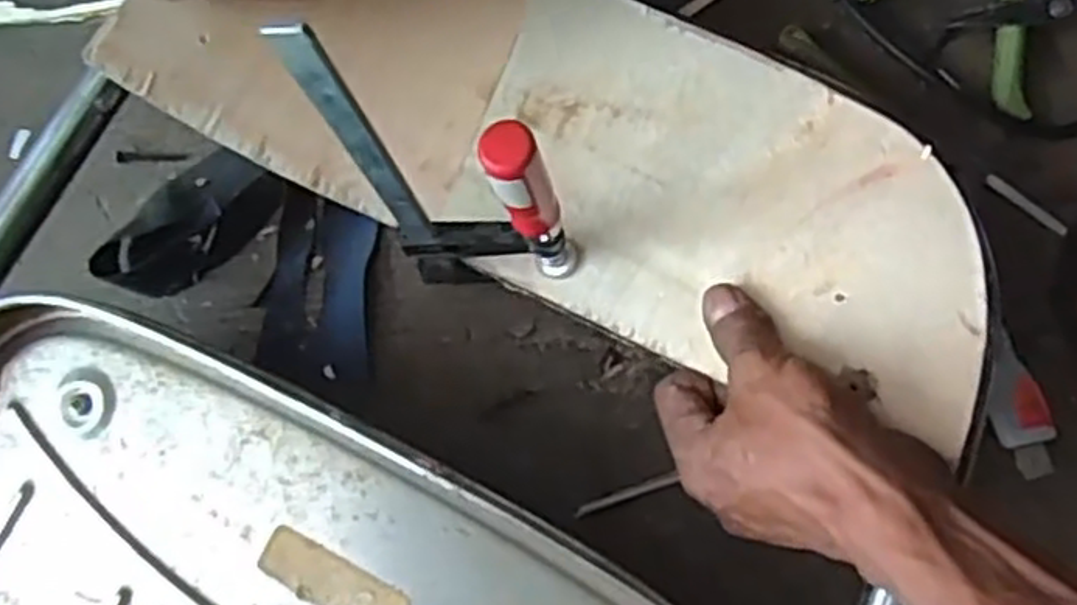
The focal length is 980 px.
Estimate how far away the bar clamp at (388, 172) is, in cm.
39.7
